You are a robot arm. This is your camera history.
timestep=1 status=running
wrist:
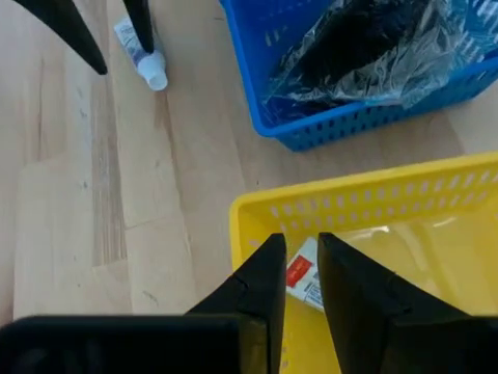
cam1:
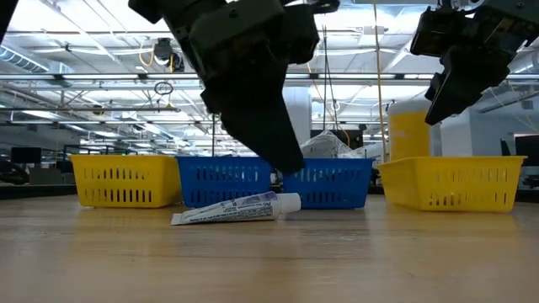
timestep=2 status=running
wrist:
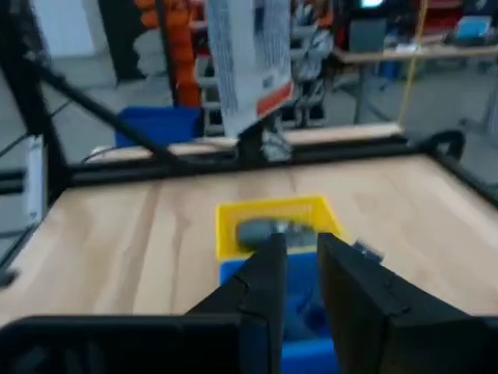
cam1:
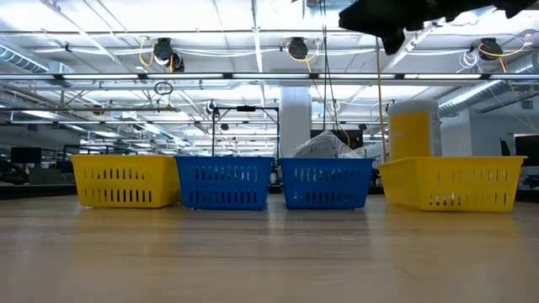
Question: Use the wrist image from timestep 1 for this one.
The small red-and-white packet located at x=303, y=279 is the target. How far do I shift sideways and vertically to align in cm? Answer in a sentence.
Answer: Correction is 1.0 cm right and 6.0 cm down.

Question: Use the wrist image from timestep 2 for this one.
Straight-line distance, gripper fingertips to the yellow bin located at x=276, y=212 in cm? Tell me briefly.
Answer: Roughly 36.0 cm.

